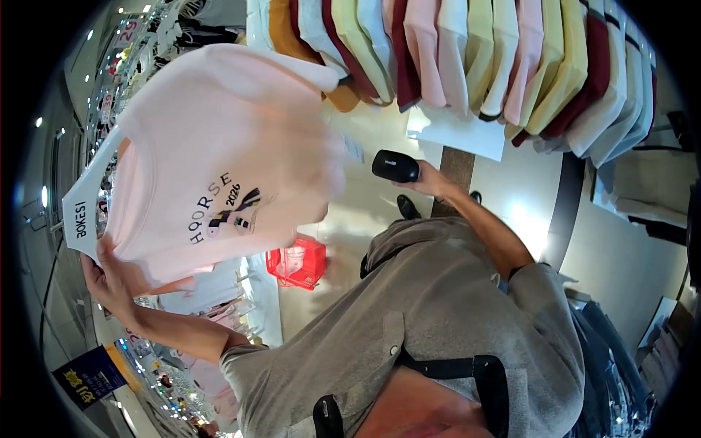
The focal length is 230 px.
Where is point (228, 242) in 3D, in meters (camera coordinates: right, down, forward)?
(-0.243, 0.013, 0.357)

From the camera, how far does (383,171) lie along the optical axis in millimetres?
459

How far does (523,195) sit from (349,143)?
139.4cm

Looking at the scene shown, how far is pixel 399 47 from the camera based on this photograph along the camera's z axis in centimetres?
23.8

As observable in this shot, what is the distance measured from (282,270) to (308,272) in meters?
0.249

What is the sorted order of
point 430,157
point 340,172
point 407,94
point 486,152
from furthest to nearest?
point 430,157
point 486,152
point 340,172
point 407,94

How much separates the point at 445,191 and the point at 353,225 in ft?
4.189

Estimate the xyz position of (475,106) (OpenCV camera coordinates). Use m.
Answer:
(0.192, -0.218, 0.298)

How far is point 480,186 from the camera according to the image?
131.0 centimetres

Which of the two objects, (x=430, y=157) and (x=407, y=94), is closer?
(x=407, y=94)

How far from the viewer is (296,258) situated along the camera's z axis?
1859 mm

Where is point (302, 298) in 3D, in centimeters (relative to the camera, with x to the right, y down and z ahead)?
(-60.1, 63.7, 215.4)

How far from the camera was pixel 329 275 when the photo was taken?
1912 millimetres

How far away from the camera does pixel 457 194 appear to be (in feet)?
1.386

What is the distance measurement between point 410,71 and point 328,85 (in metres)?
0.158

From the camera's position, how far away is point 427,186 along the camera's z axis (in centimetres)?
45.0

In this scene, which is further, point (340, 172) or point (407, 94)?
point (340, 172)

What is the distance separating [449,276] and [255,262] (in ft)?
8.048

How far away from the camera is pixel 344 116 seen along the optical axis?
1.549 m

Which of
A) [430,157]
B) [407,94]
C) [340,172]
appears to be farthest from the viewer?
[430,157]

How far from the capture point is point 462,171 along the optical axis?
1.273 m

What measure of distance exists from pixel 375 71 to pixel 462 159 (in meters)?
1.131
